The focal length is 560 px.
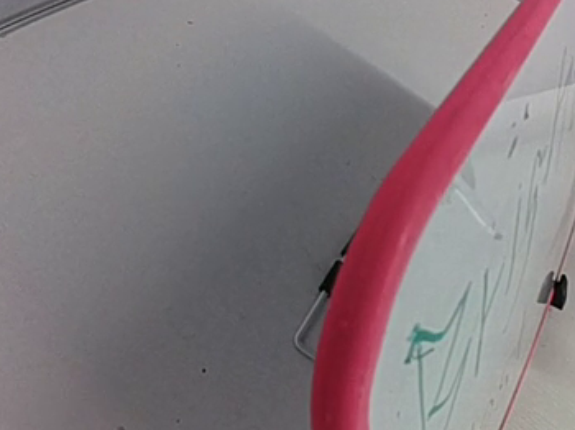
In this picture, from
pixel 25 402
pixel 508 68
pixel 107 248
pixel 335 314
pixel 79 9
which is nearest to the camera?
pixel 335 314

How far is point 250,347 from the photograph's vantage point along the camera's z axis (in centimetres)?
35.5

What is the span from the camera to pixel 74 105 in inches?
17.66

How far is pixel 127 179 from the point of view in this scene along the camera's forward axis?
415mm

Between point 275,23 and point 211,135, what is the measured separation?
0.598ft

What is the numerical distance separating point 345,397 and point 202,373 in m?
0.293

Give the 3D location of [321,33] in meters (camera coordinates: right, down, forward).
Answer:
(0.033, -0.194, 0.576)

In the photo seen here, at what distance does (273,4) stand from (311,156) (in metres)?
0.229

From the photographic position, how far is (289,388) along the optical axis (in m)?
0.342

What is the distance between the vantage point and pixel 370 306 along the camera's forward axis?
2.35 inches

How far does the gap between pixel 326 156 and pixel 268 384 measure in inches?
8.11

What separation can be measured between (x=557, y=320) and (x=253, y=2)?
1.471 ft

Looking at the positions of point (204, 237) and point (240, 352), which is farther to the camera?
point (204, 237)

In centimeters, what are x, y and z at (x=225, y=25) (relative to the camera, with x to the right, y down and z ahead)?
(-6.7, -19.4, 55.4)

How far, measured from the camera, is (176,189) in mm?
418

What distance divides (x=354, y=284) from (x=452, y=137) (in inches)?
0.96

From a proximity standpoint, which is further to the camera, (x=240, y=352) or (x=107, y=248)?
(x=107, y=248)

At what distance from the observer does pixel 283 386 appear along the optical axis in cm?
34.2

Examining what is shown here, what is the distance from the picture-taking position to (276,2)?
1.963 feet

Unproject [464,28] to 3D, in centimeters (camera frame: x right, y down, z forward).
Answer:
(21.7, -23.6, 65.1)

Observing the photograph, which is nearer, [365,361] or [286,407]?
[365,361]

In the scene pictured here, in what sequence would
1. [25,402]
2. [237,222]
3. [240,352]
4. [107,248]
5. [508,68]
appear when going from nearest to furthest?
[508,68]
[25,402]
[240,352]
[107,248]
[237,222]

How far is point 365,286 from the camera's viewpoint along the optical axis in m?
0.060
